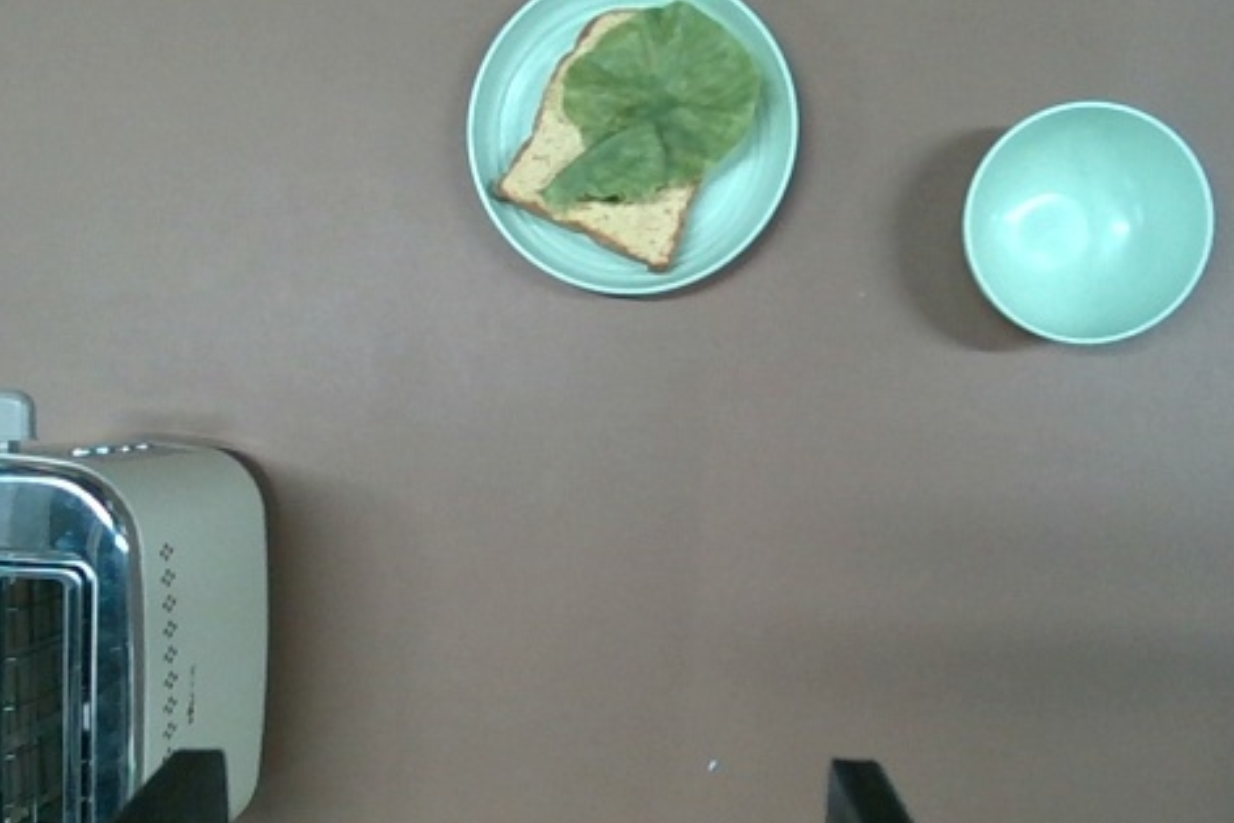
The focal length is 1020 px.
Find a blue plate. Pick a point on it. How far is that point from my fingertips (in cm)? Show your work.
Where the fingertips would meet: at (528, 814), depth ≈ 16.4 cm
Blue plate: at (737, 197), depth ≈ 62.4 cm
Forward = object depth - fingertip depth = 62.4 - 16.4 = 46.0 cm
Right of the fingertips ≈ 9.9 cm
Down from the fingertips ≈ -20.5 cm
Total distance = √(forward² + right² + down²) = √(46.0² + 9.9² + (-20.5)²) = 51.3 cm
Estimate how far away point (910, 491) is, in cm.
62.8
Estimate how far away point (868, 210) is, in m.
0.627
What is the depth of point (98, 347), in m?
0.665
